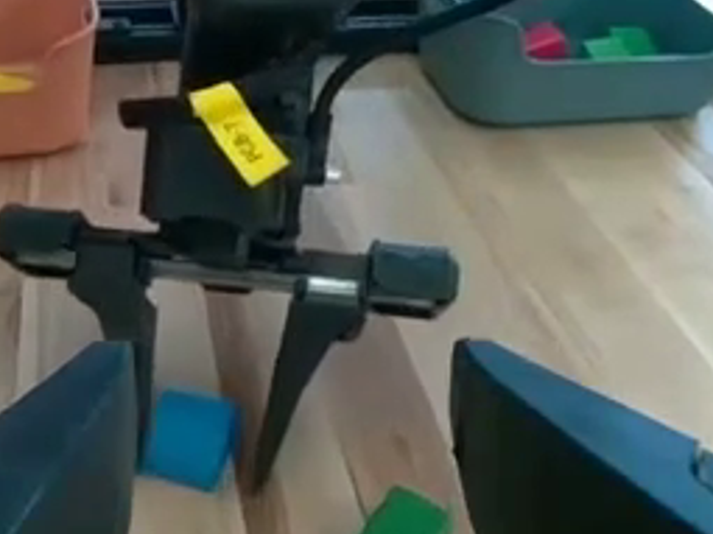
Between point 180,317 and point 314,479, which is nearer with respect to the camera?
point 314,479

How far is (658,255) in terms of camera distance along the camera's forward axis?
50.6cm

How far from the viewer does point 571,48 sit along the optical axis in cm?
69.2

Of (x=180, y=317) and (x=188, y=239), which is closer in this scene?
(x=188, y=239)

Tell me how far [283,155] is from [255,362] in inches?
5.16

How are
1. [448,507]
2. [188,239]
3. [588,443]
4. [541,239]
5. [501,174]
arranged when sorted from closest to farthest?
[588,443] → [188,239] → [448,507] → [541,239] → [501,174]

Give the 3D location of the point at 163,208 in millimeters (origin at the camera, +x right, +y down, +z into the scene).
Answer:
(-66, -20, 305)

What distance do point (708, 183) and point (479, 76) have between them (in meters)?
0.148

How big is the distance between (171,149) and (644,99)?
15.58 inches

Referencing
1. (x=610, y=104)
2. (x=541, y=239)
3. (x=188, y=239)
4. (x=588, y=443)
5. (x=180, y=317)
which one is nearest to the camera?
(x=588, y=443)

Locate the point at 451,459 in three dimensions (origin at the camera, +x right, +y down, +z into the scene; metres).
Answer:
(0.036, 0.076, 0.377)

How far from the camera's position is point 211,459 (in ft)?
1.138

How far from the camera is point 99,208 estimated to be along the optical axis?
0.487 m

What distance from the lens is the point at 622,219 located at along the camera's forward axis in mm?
533

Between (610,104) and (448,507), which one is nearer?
(448,507)

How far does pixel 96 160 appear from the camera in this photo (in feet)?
1.725

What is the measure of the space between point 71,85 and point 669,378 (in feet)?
1.121

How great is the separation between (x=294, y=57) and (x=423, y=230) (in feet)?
0.662

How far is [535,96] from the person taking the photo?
22.97 inches

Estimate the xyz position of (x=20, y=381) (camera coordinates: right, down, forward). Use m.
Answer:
(-0.145, 0.050, 0.380)

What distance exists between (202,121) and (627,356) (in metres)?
0.240

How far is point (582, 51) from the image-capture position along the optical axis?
0.649 meters

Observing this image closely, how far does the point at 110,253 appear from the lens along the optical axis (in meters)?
0.344
